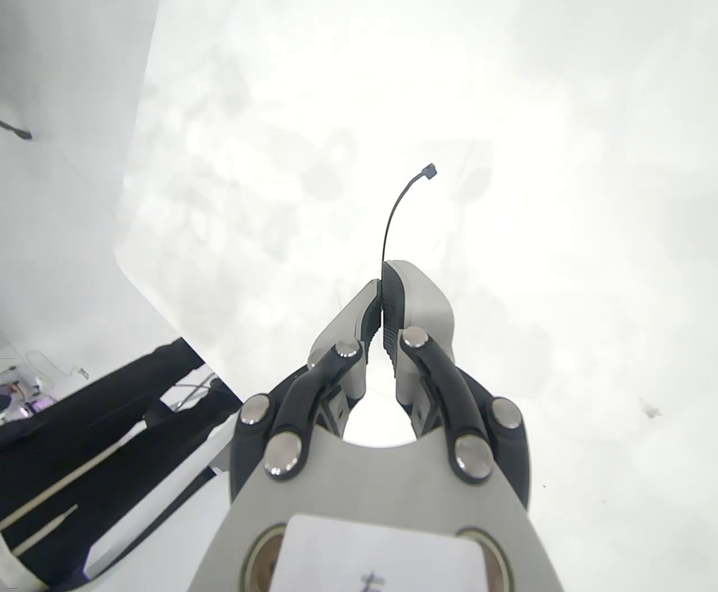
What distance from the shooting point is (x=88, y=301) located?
1.943m

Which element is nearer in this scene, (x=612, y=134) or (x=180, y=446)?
(x=612, y=134)

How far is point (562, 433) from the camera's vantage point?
0.213 m

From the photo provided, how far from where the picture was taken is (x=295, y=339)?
0.293 meters

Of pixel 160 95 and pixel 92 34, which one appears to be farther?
pixel 92 34

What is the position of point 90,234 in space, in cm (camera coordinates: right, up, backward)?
(-199.0, 29.5, -170.9)

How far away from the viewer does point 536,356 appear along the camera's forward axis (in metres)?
0.201

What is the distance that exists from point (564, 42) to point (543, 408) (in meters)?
0.258

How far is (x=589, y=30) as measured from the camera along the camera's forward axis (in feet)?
0.445

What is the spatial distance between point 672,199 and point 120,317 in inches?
108.51

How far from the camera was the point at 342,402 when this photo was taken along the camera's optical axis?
0.082 m

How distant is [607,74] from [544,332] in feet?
0.540

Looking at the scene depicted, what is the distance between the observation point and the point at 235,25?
0.201 m

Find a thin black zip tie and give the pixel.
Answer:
[390,219]

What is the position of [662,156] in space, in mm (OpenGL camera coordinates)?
(160, 68, -141)

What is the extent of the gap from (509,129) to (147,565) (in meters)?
0.589

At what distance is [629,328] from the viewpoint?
0.172m

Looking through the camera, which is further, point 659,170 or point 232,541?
point 659,170
